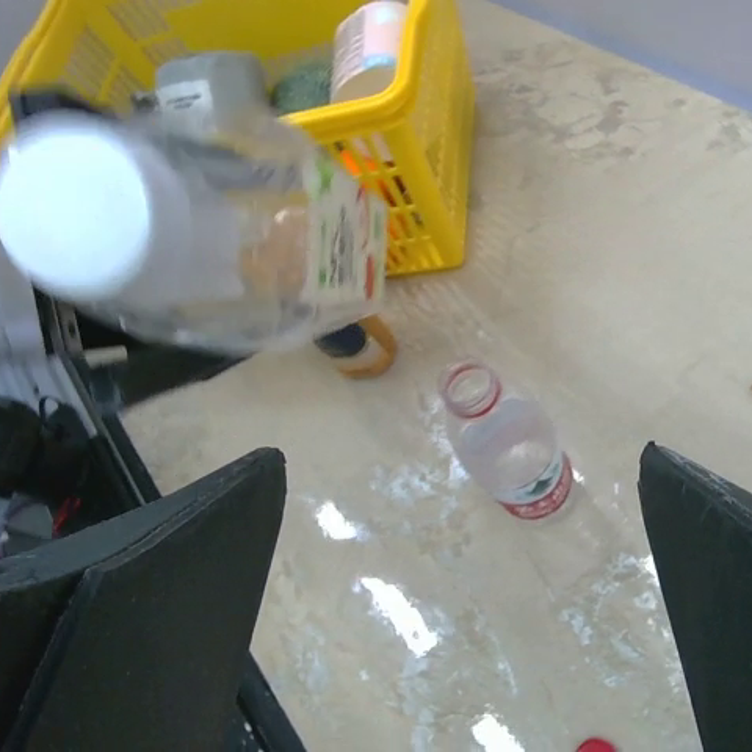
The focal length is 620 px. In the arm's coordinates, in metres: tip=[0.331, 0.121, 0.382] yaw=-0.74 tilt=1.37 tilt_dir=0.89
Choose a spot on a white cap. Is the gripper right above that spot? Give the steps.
White cap: pixel (88, 202)
Spot straight below the gripper: (613, 627)
Error right in the picture ≈ -0.070 m
Error up in the picture ≈ 0.048 m
Picture right, in the arm's axes = (cos(yaw), sin(yaw)) = (cos(-0.74), sin(-0.74)) = (0.738, -0.674)
Picture up, in the arm's axes = (-sin(yaw), cos(yaw)) = (0.674, 0.738)
Move = error right · picture right + error up · picture up = -0.070 · (0.738, -0.674) + 0.048 · (0.674, 0.738) = (-0.019, 0.083) m
Target = tip + move = (0.331, 0.121) + (-0.019, 0.083) = (0.312, 0.204) m
Length of the move = √((-0.019)² + 0.083²) = 0.085 m
Lined up (within 0.02 m)? 0.085 ≥ 0.02, so no
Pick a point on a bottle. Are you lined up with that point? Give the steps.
Bottle: pixel (503, 437)
Spot straight below the gripper: (613, 627)
Error right in the picture ≈ -0.032 m
Error up in the picture ≈ 0.080 m
Picture right, in the arm's axes = (cos(yaw), sin(yaw)) = (cos(-0.74), sin(-0.74)) = (0.738, -0.674)
Picture up, in the arm's axes = (-sin(yaw), cos(yaw)) = (0.674, 0.738)
Move = error right · picture right + error up · picture up = -0.032 · (0.738, -0.674) + 0.080 · (0.674, 0.738) = (0.030, 0.081) m
Target = tip + move = (0.331, 0.121) + (0.030, 0.081) = (0.361, 0.202) m
Length of the move = √(0.030² + 0.081²) = 0.086 m
Lined up (within 0.02 m)? 0.086 ≥ 0.02, so no
